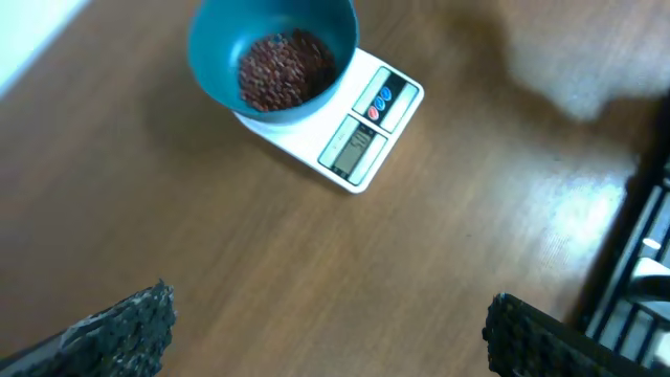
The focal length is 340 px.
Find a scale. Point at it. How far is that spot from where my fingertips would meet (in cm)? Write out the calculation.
Where the fingertips would meet: at (332, 309), depth ~ 9.5 cm
Scale: at (340, 140), depth ~ 38.8 cm
Forward = object depth - fingertip depth = 38.8 - 9.5 = 29.3 cm
Right of the fingertips ~ 0.6 cm
Down from the fingertips ~ -8.9 cm
Total distance = sqrt(forward**2 + right**2 + down**2) = sqrt(29.3**2 + 0.6**2 + (-8.9)**2) = 30.6 cm
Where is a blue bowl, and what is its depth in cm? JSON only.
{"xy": [231, 22], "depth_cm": 37.5}
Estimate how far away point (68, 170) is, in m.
0.424
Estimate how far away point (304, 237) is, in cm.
38.6
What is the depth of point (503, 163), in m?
0.392
